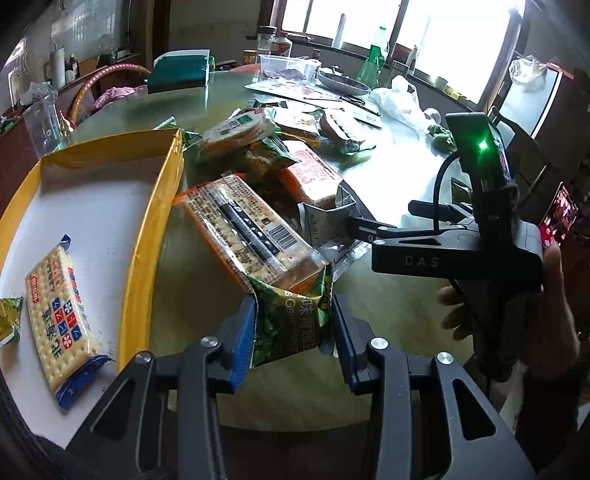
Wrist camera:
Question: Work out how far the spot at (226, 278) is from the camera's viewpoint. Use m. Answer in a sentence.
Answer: The spot at (226, 278) is at a depth of 0.182 m.

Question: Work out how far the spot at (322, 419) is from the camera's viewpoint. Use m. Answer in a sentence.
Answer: The spot at (322, 419) is at a depth of 0.129 m.

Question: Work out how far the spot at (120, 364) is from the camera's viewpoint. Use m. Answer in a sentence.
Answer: The spot at (120, 364) is at a depth of 0.069 m.

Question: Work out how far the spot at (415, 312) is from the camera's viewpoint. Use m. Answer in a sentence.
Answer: The spot at (415, 312) is at a depth of 0.194 m.

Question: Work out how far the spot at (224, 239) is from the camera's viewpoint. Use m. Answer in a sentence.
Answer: The spot at (224, 239) is at a depth of 0.148 m.

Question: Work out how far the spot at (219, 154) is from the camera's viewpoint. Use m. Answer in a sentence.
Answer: The spot at (219, 154) is at a depth of 0.205 m.

